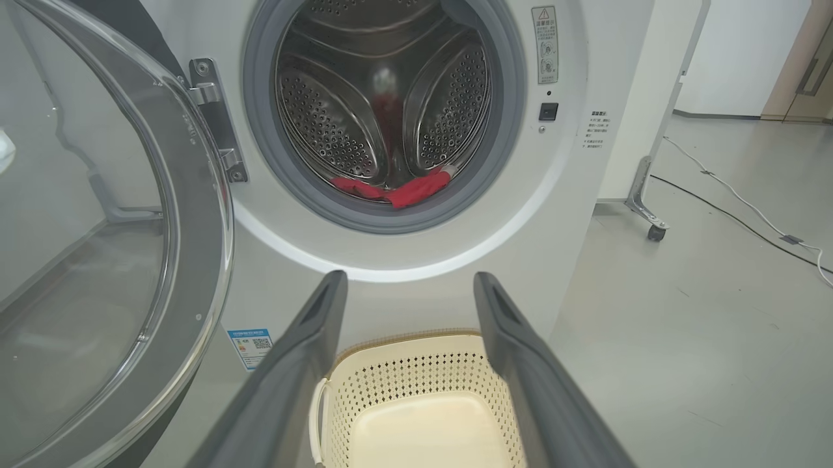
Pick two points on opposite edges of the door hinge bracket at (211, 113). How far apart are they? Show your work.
True span ≈ 13.5 cm
Edge pixels: (196, 59), (232, 182)
Span in pixels = √((232 − 196)² + (182 − 59)²) = 128 px
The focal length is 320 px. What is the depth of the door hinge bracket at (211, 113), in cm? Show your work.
Depth = focal length × true span ÷ span in pixels = 320 × 13.5 ÷ 128 = 33.8 cm
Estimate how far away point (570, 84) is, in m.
0.362
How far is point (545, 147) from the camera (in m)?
0.401
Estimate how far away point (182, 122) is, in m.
0.217
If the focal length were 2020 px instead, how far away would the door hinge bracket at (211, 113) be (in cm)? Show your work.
Depth = focal length × true span ÷ span in pixels = 2020 × 13.5 ÷ 128 = 213.0 cm
